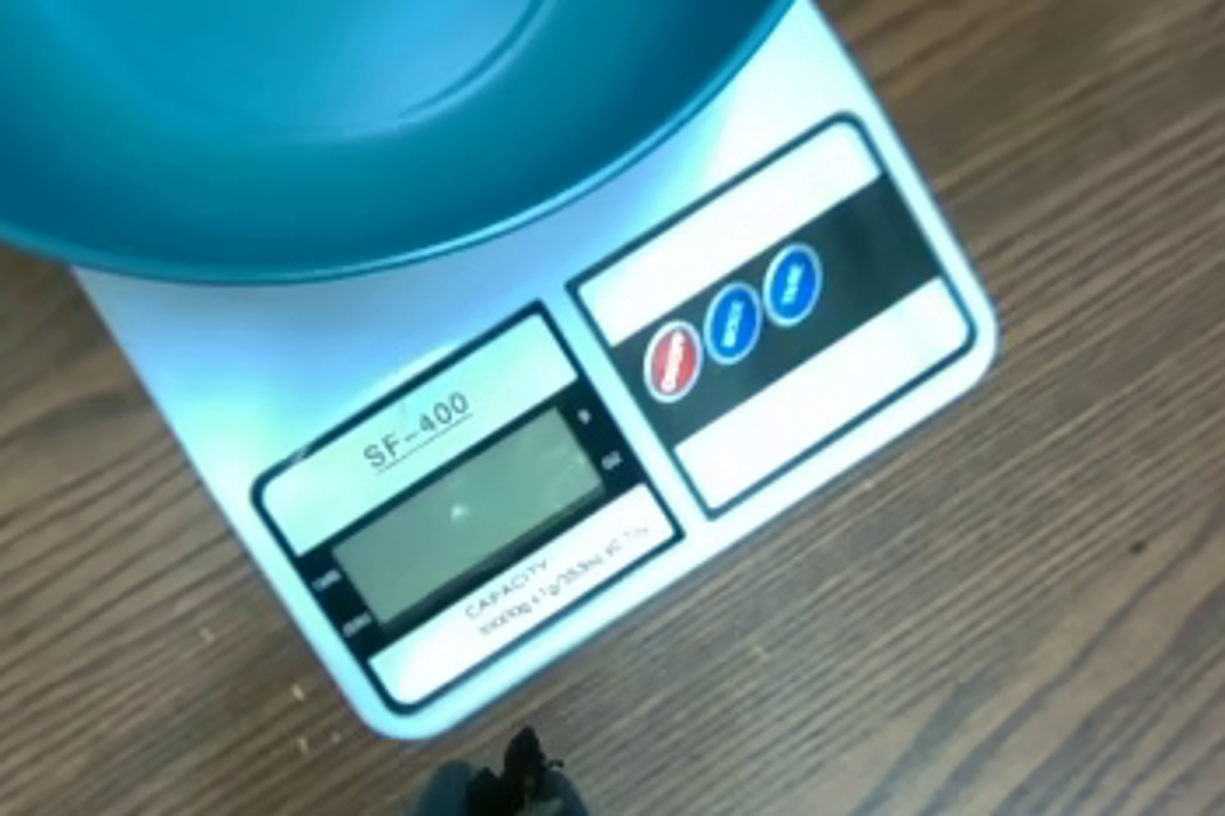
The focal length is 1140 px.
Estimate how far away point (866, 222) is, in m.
0.227
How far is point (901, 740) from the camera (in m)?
0.241
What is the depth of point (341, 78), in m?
0.206
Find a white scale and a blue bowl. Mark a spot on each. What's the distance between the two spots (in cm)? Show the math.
White scale: at (498, 429), depth ≈ 22.2 cm
Blue bowl: at (243, 33), depth ≈ 20.5 cm
Offset in the image plane ≈ 8.5 cm
Depth offset = 22.2 - 20.5 = 1.7 cm
Total distance = √(offset in the image plane² + depth offset²) = √(8.5² + 1.7²) = 8.7 cm
